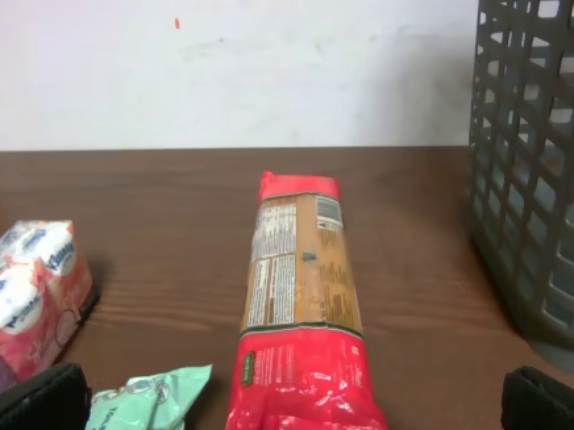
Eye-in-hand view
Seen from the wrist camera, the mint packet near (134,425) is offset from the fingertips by eight centimetres to the left.
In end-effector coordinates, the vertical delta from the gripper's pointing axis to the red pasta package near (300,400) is twelve centimetres down.
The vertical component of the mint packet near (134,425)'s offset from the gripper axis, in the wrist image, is eleven centimetres down.
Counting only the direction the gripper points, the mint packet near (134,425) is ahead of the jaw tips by eight centimetres.
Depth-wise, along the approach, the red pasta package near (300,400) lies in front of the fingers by eleven centimetres.
